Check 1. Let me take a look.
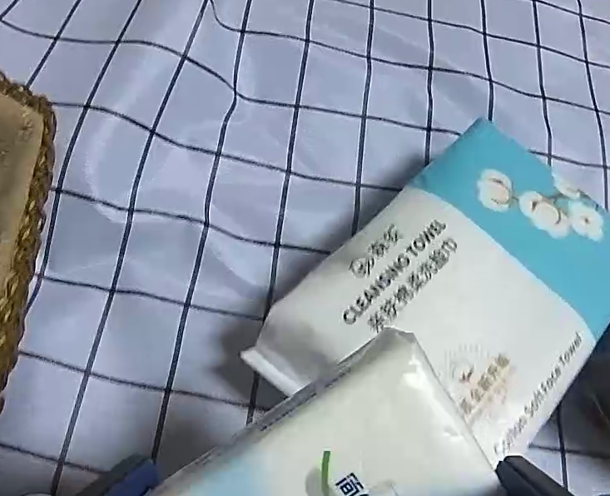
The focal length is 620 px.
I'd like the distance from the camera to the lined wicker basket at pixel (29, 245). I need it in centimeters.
18
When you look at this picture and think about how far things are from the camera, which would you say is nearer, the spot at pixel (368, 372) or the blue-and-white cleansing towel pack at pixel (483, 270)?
spot at pixel (368, 372)
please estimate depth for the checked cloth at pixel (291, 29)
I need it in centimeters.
32
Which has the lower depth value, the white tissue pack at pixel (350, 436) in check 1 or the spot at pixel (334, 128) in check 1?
white tissue pack at pixel (350, 436) in check 1
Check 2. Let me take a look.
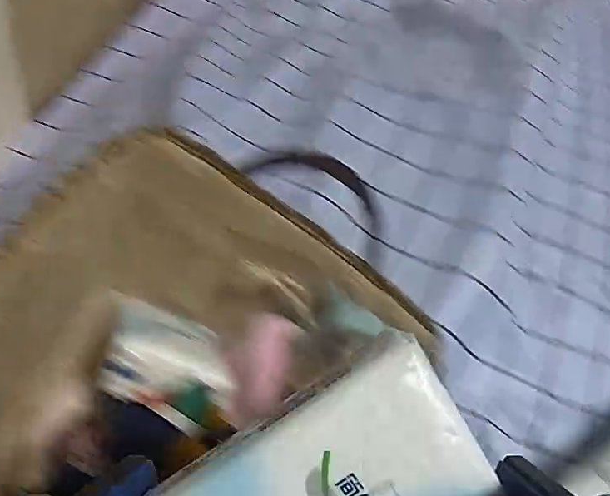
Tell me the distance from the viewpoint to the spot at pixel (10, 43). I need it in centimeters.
46
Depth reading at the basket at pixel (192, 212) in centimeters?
28
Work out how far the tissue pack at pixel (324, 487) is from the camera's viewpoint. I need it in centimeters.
11
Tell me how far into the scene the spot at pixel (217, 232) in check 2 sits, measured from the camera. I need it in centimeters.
29
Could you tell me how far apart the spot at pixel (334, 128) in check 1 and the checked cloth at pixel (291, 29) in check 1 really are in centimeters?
7
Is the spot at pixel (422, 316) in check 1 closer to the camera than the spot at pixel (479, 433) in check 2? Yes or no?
yes
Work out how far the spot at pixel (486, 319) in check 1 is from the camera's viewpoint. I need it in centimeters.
21
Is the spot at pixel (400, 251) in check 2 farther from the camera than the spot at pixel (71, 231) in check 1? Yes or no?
yes
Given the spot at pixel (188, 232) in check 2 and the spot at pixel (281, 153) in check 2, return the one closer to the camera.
spot at pixel (188, 232) in check 2
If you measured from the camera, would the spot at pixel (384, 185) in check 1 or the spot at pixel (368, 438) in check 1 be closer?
spot at pixel (368, 438) in check 1
